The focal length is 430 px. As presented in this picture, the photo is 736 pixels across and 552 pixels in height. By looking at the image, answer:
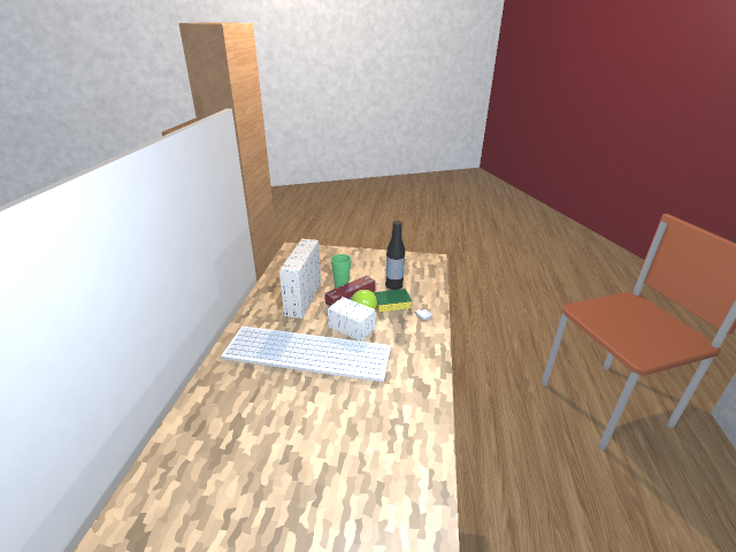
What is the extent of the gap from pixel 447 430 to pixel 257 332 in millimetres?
580

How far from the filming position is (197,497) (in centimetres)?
80.8

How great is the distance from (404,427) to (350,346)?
281mm

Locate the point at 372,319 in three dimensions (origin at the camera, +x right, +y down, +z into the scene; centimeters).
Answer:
(1.1, 12.2, 121.2)

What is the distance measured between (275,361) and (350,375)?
199 mm

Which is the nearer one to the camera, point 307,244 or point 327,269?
point 307,244

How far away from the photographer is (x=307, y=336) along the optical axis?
3.906 feet

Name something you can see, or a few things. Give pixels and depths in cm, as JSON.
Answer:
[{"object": "box", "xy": [300, 277], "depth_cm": 122.9}, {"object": "cup", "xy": [340, 269], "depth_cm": 137.1}, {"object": "sponge", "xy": [392, 300], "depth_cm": 131.8}]

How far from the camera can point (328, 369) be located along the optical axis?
42.67 inches

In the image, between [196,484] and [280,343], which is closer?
[196,484]

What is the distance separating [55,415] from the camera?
0.85 m

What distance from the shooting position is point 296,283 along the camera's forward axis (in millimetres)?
1225

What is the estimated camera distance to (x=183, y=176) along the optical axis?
122.3cm

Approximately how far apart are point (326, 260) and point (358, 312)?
445 millimetres

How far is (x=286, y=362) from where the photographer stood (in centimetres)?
110.3

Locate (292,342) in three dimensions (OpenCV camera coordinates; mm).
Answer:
(-206, 181, 1169)

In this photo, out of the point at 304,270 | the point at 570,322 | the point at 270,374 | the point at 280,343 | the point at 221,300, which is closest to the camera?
the point at 270,374

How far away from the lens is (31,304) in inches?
30.38
